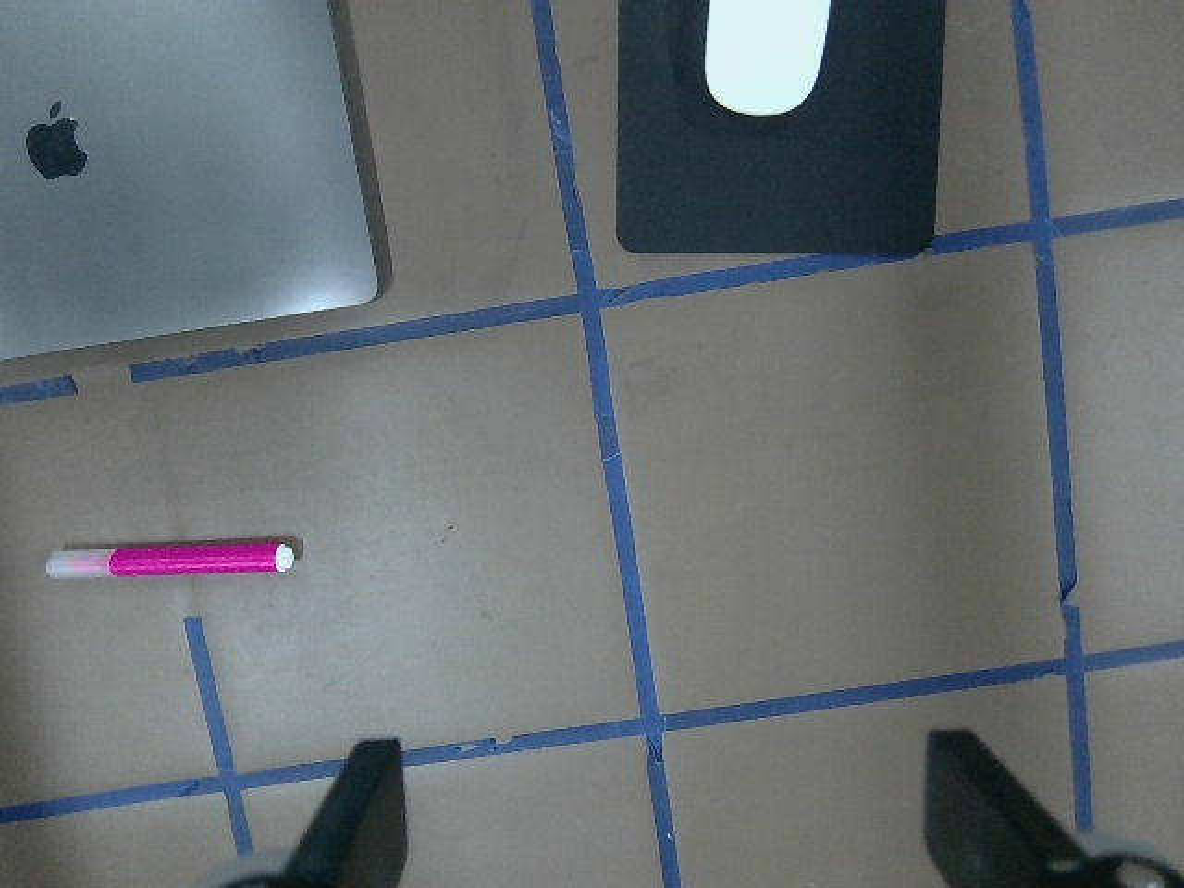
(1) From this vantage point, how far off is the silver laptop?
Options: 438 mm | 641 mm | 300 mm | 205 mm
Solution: 438 mm
